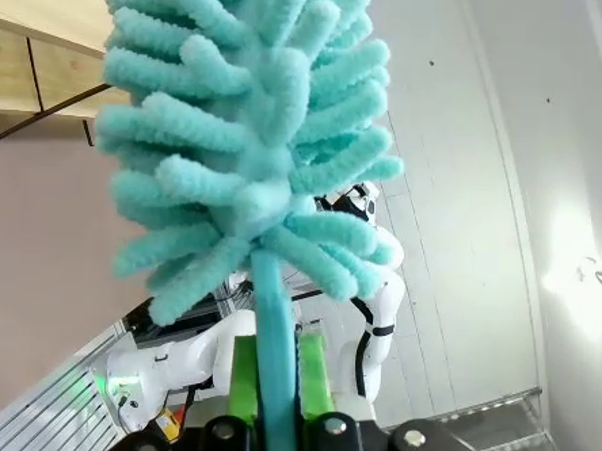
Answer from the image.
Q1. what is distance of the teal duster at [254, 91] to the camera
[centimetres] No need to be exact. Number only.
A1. 11

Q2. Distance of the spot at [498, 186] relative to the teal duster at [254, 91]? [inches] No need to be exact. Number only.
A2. 150

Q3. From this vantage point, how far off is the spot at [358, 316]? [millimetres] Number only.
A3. 3430

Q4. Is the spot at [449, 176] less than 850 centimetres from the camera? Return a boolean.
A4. True

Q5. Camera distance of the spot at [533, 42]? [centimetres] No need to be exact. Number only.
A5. 249

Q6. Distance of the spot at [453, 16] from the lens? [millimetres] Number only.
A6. 3387

